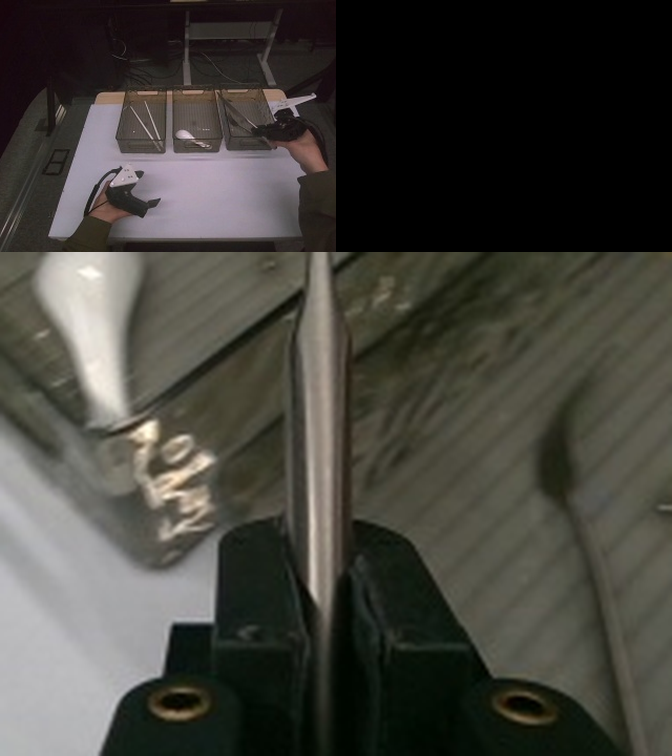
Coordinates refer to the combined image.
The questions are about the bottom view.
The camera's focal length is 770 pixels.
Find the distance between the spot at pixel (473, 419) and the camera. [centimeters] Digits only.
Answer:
27.9
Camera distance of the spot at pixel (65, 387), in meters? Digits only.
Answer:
0.279
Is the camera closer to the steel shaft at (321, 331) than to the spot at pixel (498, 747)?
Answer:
No
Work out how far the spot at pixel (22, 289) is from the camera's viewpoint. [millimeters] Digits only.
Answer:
306
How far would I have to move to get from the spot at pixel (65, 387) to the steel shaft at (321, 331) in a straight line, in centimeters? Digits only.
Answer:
20.5
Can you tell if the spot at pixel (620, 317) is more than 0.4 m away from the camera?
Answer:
No
